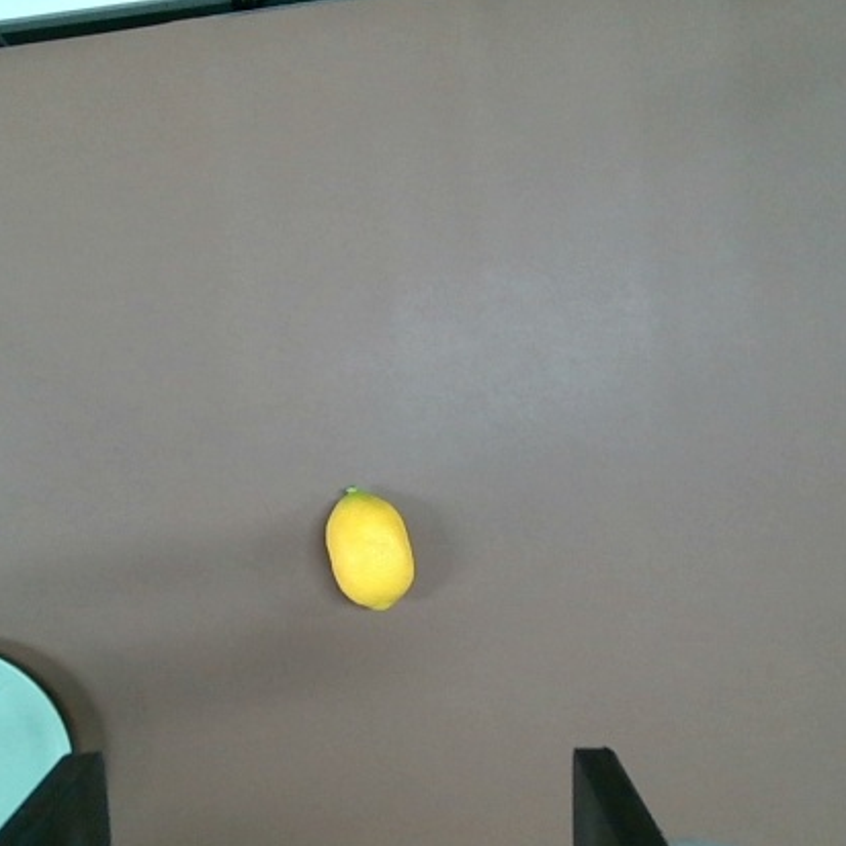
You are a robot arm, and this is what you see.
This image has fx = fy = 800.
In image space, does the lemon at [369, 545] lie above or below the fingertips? above
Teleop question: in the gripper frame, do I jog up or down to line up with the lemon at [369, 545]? down
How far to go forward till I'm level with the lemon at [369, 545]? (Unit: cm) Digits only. 40.6
